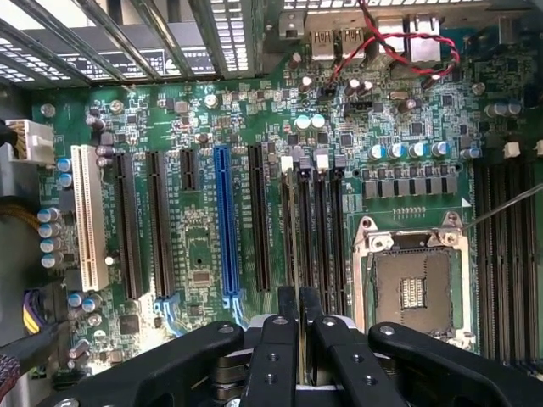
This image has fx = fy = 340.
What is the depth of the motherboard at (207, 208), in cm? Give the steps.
Real span ≈ 27.4 cm
Endpoints: (42, 218), (484, 193)
Span in pixels = √((484 - 42)² + (218 - 193)²) = 443 px
Depth = focal length · real span / span in pixels = 340 · 27.4 / 443 = 21.0 cm
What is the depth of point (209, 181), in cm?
21.0
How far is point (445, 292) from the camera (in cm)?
21.6
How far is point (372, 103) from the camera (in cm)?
20.3
